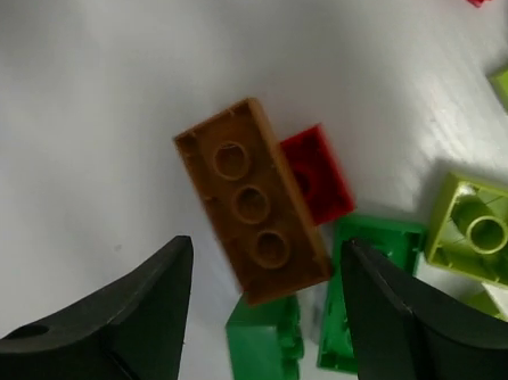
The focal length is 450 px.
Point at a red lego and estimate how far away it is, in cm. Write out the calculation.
Position in the image: (308, 153)
Opposite edges: (300, 133), (336, 217)
Size in pixels = √((336 − 300)² + (217 − 133)²) = 91 px
True size ≈ 3.1 cm
Depth = focal length × true size ÷ size in pixels = 450 × 3.1 ÷ 91 = 15.3 cm
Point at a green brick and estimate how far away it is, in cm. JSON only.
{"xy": [262, 332], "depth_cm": 16.0}
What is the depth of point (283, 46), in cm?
16.7
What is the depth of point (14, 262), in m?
0.208
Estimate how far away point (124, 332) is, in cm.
7.9
